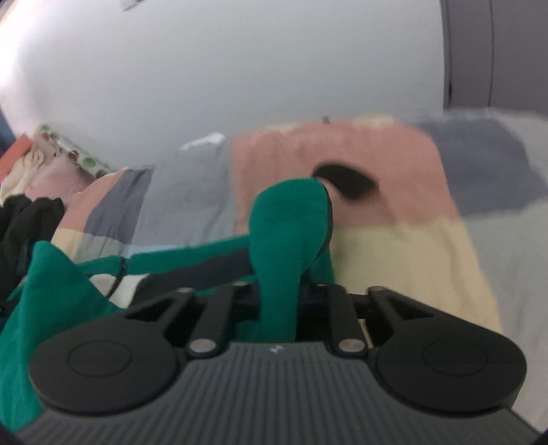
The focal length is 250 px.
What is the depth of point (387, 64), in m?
1.020
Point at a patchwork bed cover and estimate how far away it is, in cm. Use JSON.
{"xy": [308, 154], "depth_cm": 24.5}
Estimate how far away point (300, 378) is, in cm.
4.9
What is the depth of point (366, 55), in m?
1.002
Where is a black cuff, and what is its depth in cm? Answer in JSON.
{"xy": [346, 183], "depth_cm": 21.4}
